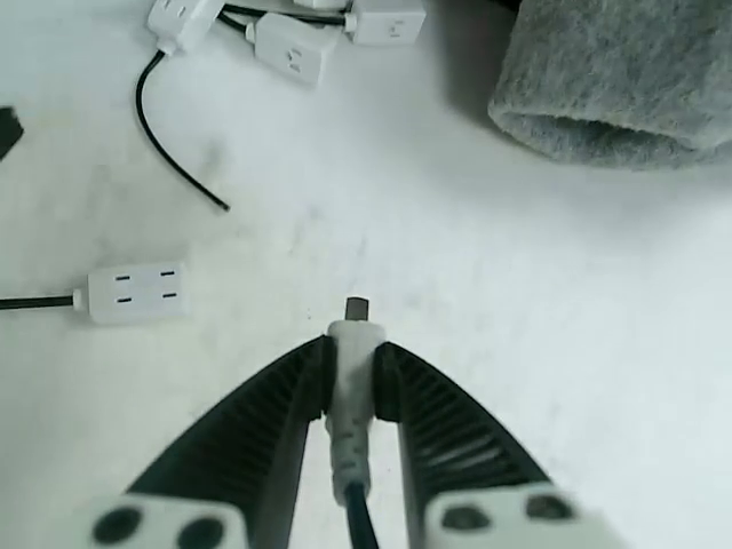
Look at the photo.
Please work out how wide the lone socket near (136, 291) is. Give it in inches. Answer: 1.2 inches.
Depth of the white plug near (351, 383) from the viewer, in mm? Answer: 130 millimeters.
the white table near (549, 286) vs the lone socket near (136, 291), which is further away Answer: The white table.
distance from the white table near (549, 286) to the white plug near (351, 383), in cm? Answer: 24.3 centimeters.
